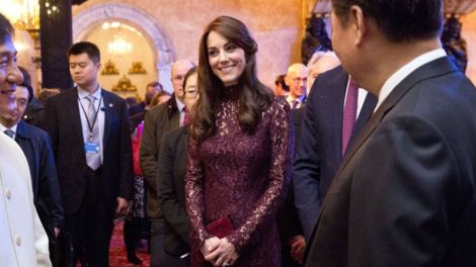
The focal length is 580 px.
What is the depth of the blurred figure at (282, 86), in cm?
813.3
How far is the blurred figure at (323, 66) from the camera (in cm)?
372.5
